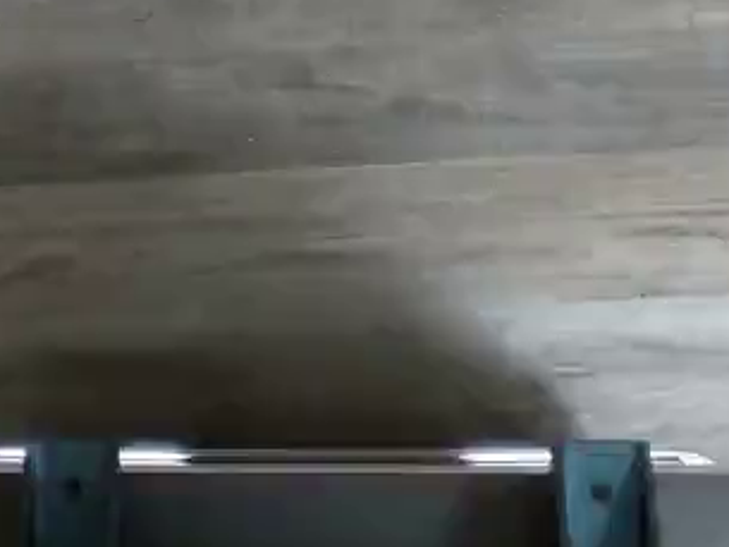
Pixel (622,459) appears at a camera distance of 25.4 inches.
From the lens, pixel (668,349) is about 39.3 inches away.
From the lens, pixel (206,340) is about 38.5 inches away.
Pixel (534,142) sits deeper in the scene than pixel (37,541), by 14.3 inches.
From the lens, pixel (233,247) is about 38.5 inches away.
Pixel (433,361) lies at roughly 38.8 inches from the camera.
The distance from pixel (622,459) to pixel (668,349) is 14.4 inches.
